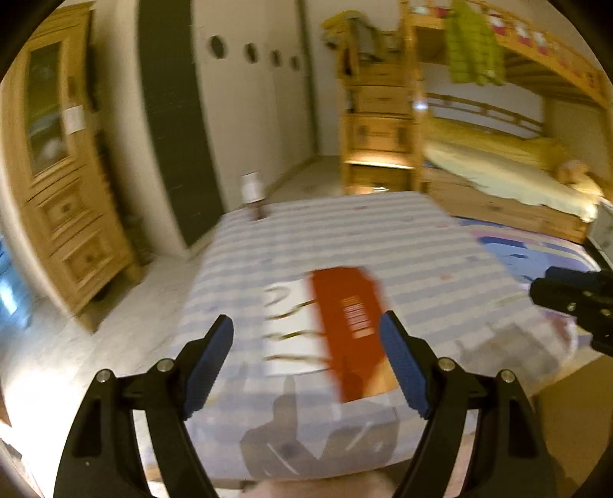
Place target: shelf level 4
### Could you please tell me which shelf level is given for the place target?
Shelf level 4

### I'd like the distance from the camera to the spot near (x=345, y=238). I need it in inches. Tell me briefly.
Roughly 13.7 inches from the viewpoint.

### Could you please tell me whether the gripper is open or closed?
It is open.

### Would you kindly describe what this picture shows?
A black gripper with blue-grey pads reaches over a striped surface holding a flat red item and a white item with wavy lines, in a room with a wooden bunk bed and a wooden cabinet.

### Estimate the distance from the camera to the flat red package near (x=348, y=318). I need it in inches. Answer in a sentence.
It's roughly 8.9 inches from the lens.

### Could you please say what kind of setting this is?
It looks like a bedroom with wooden furniture.

